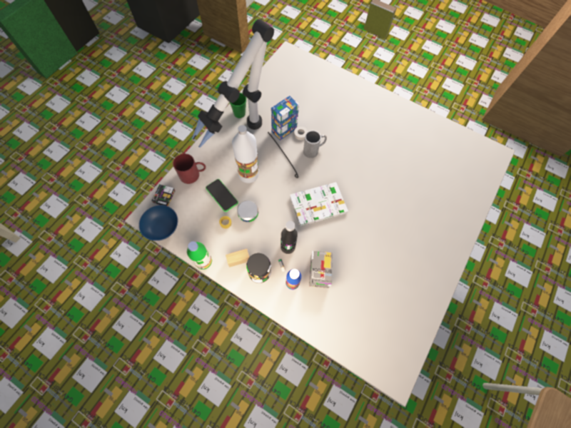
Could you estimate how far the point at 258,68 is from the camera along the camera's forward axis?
1295 mm

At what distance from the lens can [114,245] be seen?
2.038 meters

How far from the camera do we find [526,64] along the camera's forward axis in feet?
6.779

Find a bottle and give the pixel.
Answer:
(245, 155)

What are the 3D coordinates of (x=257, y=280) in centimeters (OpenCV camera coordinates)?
(-10.2, 24.1, 125.3)

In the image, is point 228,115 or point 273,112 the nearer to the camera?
point 273,112

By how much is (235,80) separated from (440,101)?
188.3cm

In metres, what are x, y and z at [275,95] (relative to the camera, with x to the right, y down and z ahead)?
(-0.046, -0.566, 1.655)

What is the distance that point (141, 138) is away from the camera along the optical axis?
2.339m

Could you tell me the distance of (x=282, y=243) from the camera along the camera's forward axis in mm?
1265

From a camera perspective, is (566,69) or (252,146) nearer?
(252,146)

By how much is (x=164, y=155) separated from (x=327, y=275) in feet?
5.026

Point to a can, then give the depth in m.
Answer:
[248,211], 1.373 m

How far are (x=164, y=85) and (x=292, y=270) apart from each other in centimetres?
198.0

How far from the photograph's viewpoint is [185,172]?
1372 mm

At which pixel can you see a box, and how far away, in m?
[163,195], 1.401 m

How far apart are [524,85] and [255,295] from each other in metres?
2.087

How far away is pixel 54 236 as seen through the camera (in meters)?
2.049

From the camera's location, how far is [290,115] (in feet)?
4.755

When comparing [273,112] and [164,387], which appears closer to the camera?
[273,112]
